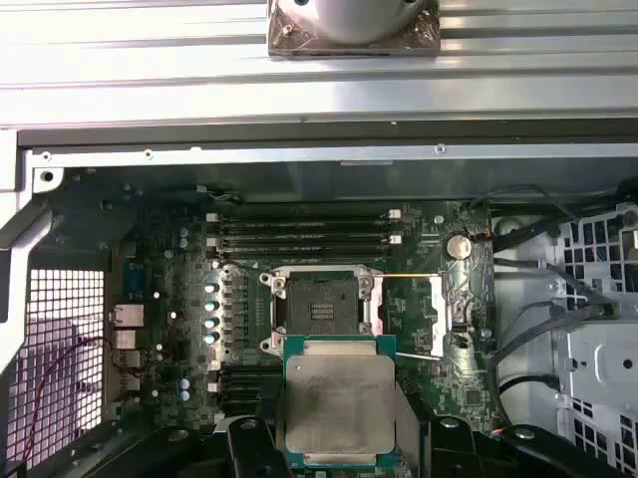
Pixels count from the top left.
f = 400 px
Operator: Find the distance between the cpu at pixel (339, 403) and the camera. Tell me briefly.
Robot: The depth is 157 millimeters.
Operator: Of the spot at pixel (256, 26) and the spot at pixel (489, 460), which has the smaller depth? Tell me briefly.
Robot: The spot at pixel (489, 460) is nearer.
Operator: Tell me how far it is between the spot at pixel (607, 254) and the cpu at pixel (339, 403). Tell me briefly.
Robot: About 243 millimeters, straight-line.
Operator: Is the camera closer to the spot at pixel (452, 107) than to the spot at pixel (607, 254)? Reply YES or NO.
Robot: NO
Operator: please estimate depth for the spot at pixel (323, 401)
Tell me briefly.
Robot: Its depth is about 157 millimeters.
